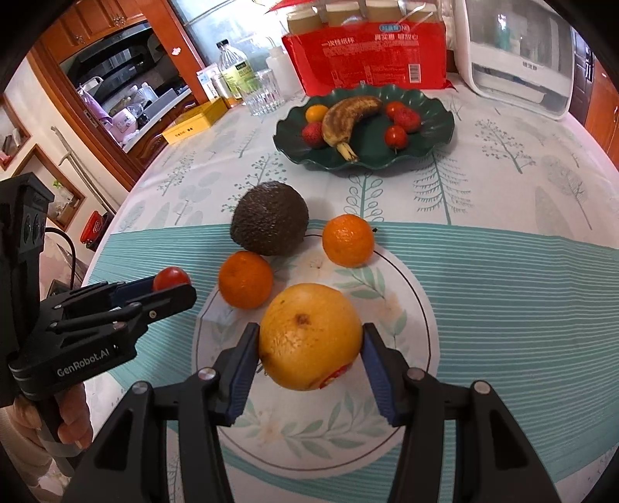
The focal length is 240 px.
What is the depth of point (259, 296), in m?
0.174
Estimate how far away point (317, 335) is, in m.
0.095
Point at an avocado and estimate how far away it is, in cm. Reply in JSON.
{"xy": [271, 217], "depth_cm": 17.0}
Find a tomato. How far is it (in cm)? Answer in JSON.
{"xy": [173, 276], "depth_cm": 15.3}
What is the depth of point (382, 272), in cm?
17.6
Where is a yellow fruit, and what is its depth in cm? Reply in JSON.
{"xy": [310, 327], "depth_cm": 9.6}
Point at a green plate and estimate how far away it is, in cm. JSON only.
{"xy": [368, 145], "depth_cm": 24.8}
